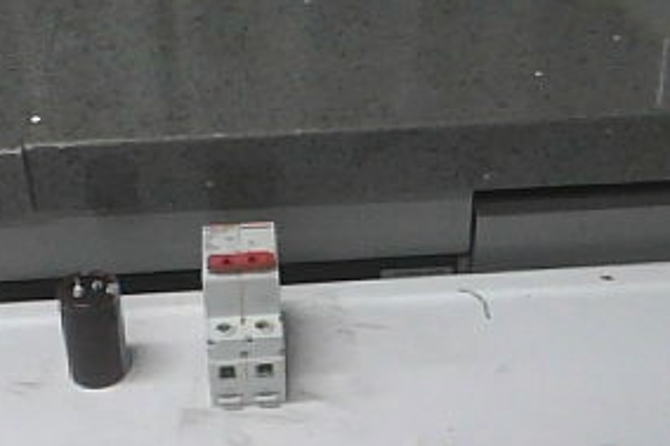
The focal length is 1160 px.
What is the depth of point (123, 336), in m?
0.56
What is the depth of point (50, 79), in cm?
62.9
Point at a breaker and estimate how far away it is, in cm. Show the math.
Pixel: (239, 253)
Endpoints: (237, 225), (249, 404)
Span in pixels = √((249 − 237)² + (404 − 225)²) = 179 px
True span ≈ 8.3 cm
Distance from the camera = focal length × true span ÷ span in pixels = 1160 × 8.3 ÷ 179 = 53.8 cm
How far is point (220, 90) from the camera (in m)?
0.61
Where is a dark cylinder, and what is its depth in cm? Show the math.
Pixel: (88, 296)
Endpoints: (64, 333), (120, 327)
Span in pixels = √((120 − 64)² + (333 − 327)²) = 56 px
True span ≈ 2.6 cm
Distance from the camera = focal length × true span ÷ span in pixels = 1160 × 2.6 ÷ 56 = 53.9 cm
